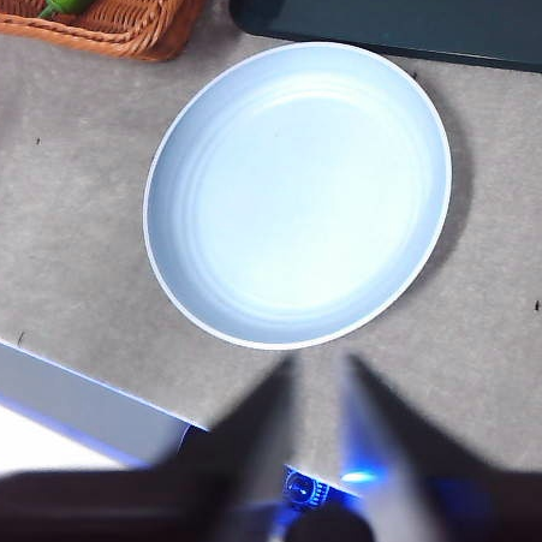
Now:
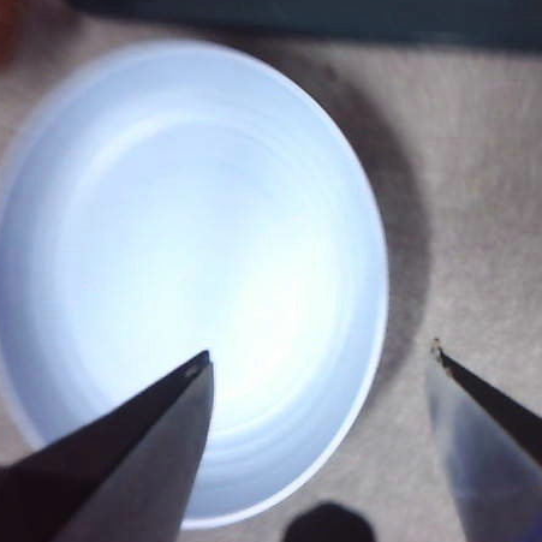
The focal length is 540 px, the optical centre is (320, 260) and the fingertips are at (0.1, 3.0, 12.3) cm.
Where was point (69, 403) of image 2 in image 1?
[190, 276]
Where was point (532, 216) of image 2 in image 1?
out of view
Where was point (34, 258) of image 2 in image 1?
[182, 181]
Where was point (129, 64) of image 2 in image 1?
[282, 49]
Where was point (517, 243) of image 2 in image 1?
[531, 180]
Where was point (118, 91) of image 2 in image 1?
[271, 71]
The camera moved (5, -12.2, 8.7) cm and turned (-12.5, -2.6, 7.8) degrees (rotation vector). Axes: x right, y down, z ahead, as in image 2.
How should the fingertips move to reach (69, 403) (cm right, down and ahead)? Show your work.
Match in image 1: (190, 276)
Lens distortion: small
Without the rotation = (190, 276) rotated by (12.5, 2.6, -7.8) degrees = (209, 174)
Shift in y = 174 - 403 = -229 px
Pixels from centre = 174 - 260 = -86 px
Depth = (focal length * move down - pixels from centre * move ahead) / shift = (540 * (-12.2) - (-86) * 8.7) / (-229) = (-6588 - (-748.2)) / (-229) = -5839.8 / (-229) = 25.5 cm
Right of the camera = (x - centre x) * depth / focal length = (69 - 320) * 25.5 / 540 = -11.9 cm
Down from the camera = (y - centre y) * depth / focal length = (403 - 260) * 25.5 / 540 = 6.8 cm
Offset = (right, down, depth) - fingertips = (-11.9, 6.8, 25.5) - (0.1, 3.0, 12.3) = (-12.0, 3.8, 13.2) cm
Is that point where the fingertips would close? no
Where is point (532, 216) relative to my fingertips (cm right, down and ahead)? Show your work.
Match in image 1: out of view, so can't triangulate
Depth ≈ 19.8 cm
Right of the camera = (x - centre x) * depth / focal length = (532 - 320) * 19.8 / 540 = 7.8 cm
Down from the camera = (y - centre y) * depth / focal length = (216 - 260) * 19.8 / 540 = -1.6 cm
Offset = (right, down, depth) - fingertips = (7.8, -1.6, 19.8) - (0.1, 3.0, 12.3) = (7.7, -4.6, 7.5) cm
Is that point where the fingertips would close? no
